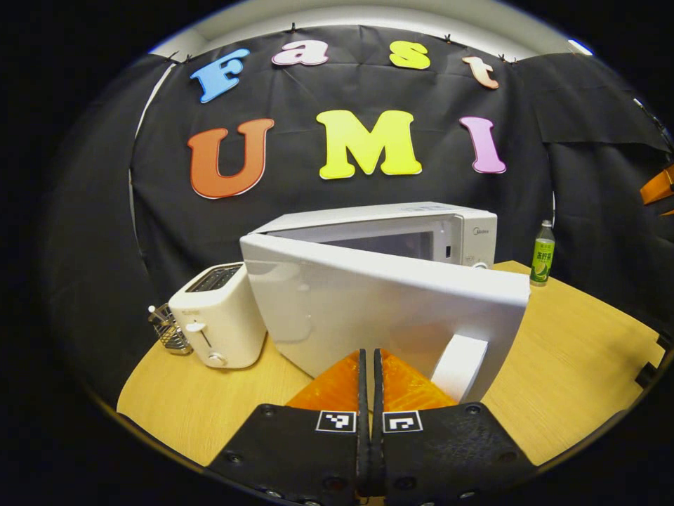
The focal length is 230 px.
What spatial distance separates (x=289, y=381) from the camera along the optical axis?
292mm

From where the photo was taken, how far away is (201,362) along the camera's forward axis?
32.8cm

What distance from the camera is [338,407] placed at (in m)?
0.076

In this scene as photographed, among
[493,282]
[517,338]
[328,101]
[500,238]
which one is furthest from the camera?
[500,238]

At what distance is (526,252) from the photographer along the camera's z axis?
0.692 metres

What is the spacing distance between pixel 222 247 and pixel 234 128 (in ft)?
1.433

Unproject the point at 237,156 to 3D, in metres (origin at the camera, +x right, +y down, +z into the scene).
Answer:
(-0.325, -0.337, 0.597)

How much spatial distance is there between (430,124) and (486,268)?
642 mm

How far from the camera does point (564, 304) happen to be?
312mm

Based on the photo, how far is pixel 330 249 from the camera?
179mm

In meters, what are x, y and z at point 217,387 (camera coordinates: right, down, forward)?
(-0.212, 0.244, 0.269)

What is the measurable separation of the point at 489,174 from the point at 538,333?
66.4cm

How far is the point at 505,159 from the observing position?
62.5 centimetres

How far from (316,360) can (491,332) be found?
0.208 m

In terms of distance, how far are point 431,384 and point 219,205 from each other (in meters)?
0.714

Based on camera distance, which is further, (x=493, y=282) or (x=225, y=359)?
(x=225, y=359)

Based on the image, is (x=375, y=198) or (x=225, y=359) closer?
(x=225, y=359)

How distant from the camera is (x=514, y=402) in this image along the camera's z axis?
158 mm

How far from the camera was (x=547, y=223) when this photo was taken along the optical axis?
38.1cm

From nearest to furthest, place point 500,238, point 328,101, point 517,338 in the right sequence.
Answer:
point 517,338, point 328,101, point 500,238

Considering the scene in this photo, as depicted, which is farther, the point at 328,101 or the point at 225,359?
the point at 328,101

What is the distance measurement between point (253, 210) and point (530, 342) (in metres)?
0.775

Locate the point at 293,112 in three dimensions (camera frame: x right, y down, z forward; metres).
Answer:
(-0.165, -0.513, 0.592)
